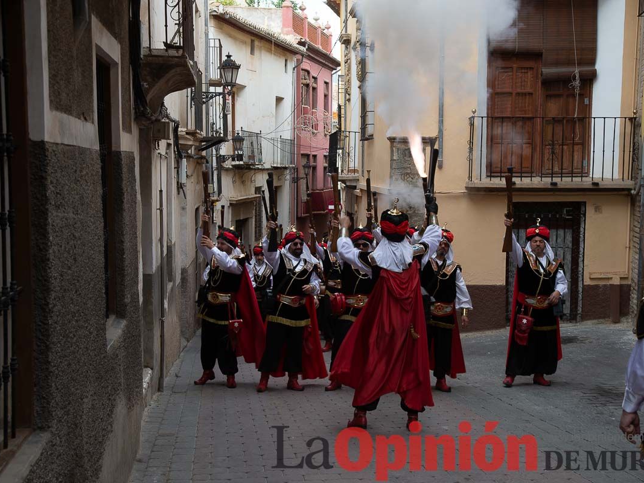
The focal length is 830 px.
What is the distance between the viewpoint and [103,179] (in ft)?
19.0

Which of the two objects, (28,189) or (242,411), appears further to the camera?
(242,411)

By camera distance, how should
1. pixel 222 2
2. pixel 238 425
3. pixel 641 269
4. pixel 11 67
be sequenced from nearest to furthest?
pixel 11 67, pixel 238 425, pixel 641 269, pixel 222 2

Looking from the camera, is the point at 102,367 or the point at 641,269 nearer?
the point at 102,367

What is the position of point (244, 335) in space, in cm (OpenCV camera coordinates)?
(-96, 117, 1035)

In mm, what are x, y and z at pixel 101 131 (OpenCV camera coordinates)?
(-1519, -758, 5752)

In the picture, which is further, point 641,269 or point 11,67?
point 641,269

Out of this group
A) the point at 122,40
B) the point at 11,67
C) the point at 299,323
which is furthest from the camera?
the point at 299,323

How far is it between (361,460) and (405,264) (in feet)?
6.18

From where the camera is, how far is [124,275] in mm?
5875

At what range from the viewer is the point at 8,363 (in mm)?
3339

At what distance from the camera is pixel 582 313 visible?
48.8 feet

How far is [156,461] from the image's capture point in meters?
6.61

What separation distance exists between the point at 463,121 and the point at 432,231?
7393mm

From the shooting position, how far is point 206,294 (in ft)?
33.3

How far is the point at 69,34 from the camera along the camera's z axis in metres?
4.06

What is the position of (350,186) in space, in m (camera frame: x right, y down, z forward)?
(0.83, -1.59, 23.94)

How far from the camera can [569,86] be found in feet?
49.5

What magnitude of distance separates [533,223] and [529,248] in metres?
3.91

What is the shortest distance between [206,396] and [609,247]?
334 inches

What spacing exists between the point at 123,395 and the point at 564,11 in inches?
470

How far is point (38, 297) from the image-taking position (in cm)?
344

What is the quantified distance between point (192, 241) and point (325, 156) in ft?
74.4
